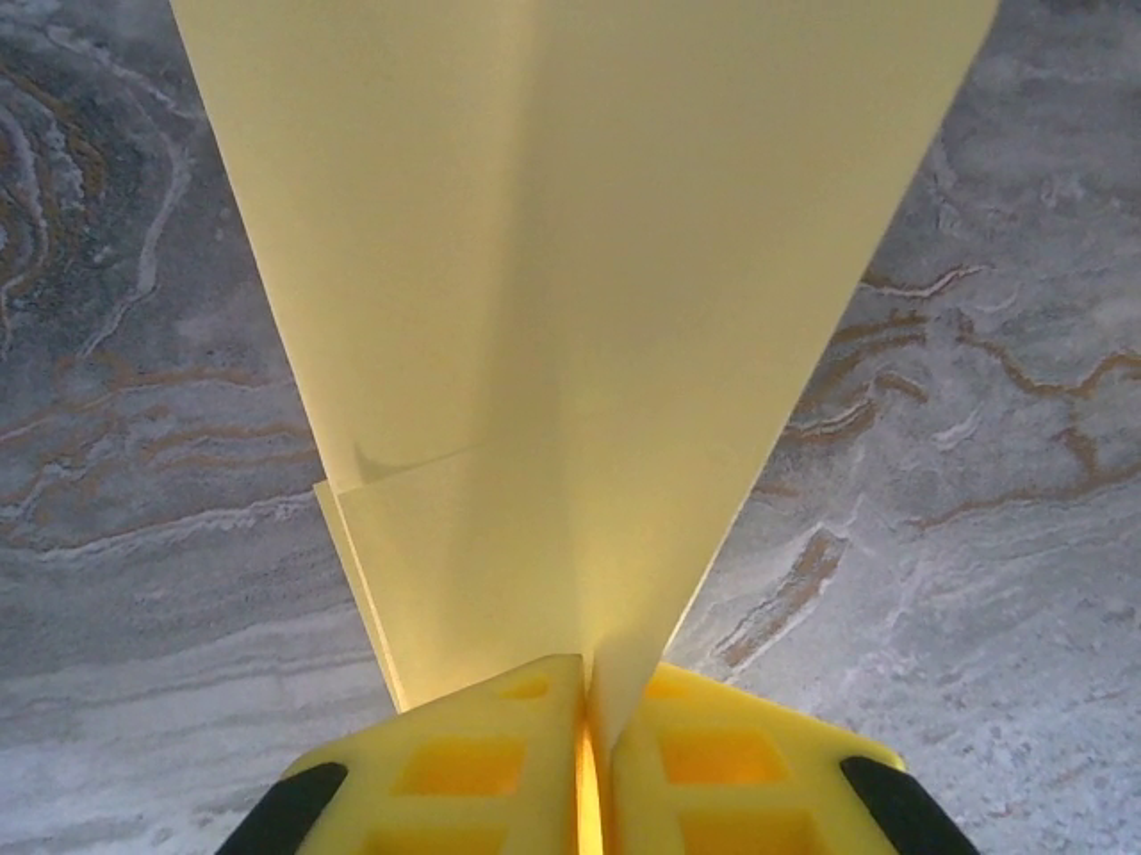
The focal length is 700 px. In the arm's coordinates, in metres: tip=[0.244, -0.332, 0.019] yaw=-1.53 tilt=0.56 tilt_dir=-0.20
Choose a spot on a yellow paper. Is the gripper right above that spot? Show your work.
Yellow paper: pixel (564, 236)
Spot straight below the gripper: (586, 686)
Gap right in the image ≈ -0.002 m
Gap up in the image ≈ 0.062 m
Image right, in the arm's axes = (cos(yaw), sin(yaw)) = (cos(-1.53), sin(-1.53)) = (0.041, -0.999)
Image up, in the arm's axes = (-sin(yaw), cos(yaw)) = (0.999, 0.041)
Move = gap right × image right + gap up × image up = -0.002 × (0.041, -0.999) + 0.062 × (0.999, 0.041) = (0.062, 0.005) m
Target = tip + move = (0.244, -0.332) + (0.062, 0.005) = (0.306, -0.327) m
Length of the move = √(0.062² + 0.005²) = 0.062 m
Lined up (within 0.02 m)? 0.062 ≥ 0.02, so no
